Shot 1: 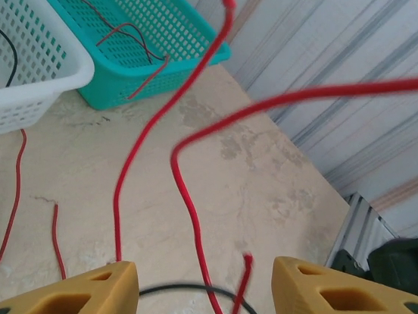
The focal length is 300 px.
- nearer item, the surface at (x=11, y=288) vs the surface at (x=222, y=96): surface at (x=11, y=288)
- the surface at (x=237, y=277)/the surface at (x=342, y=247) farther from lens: surface at (x=342, y=247)
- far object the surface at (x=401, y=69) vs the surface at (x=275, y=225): surface at (x=401, y=69)
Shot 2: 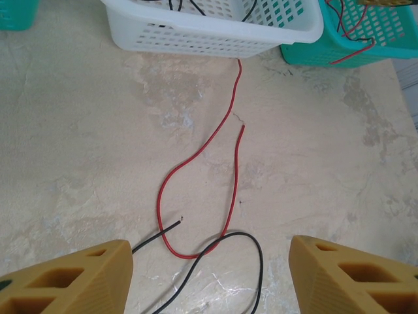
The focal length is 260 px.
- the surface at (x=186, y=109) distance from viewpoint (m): 0.31
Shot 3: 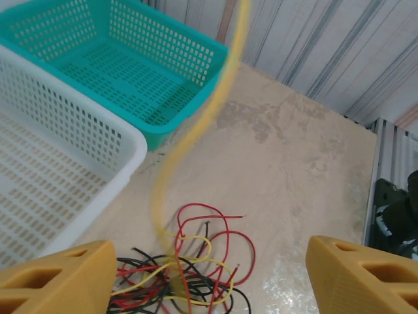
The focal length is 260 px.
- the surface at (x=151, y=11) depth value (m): 0.51
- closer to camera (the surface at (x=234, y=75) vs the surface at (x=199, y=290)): surface at (x=199, y=290)
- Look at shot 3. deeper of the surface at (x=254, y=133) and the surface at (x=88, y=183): surface at (x=254, y=133)
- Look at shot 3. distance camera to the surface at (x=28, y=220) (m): 0.33
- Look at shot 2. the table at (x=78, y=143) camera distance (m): 0.25
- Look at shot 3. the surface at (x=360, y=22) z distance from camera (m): 0.54
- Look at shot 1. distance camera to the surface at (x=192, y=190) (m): 0.42
